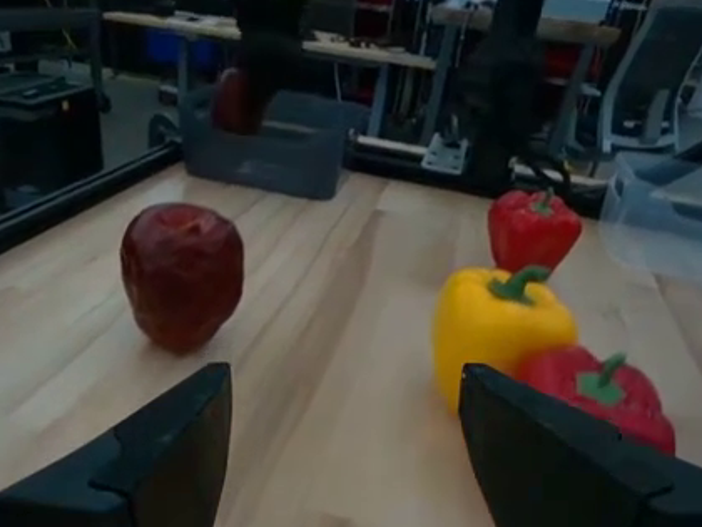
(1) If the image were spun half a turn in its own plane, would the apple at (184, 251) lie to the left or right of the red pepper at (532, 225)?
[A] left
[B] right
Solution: B
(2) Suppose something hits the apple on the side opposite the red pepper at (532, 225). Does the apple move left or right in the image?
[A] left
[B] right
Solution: B
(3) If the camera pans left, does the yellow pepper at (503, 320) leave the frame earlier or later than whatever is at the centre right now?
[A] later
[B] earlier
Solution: B
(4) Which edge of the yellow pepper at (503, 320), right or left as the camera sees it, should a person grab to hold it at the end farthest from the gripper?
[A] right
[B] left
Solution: A
